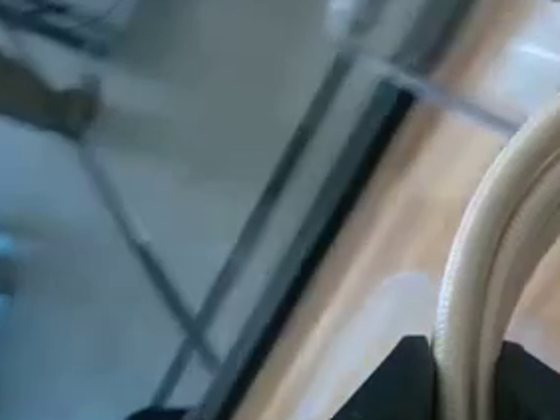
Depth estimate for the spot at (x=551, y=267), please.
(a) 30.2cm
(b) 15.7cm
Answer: (a)
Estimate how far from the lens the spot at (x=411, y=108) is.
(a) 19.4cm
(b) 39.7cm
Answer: (b)
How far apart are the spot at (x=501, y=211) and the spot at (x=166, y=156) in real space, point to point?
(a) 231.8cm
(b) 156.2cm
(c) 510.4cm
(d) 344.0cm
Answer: (a)
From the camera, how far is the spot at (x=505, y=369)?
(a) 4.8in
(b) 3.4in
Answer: (b)
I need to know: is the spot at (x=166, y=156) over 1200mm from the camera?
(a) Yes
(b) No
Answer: (a)
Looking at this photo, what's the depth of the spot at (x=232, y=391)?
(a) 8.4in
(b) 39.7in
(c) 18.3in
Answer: (c)
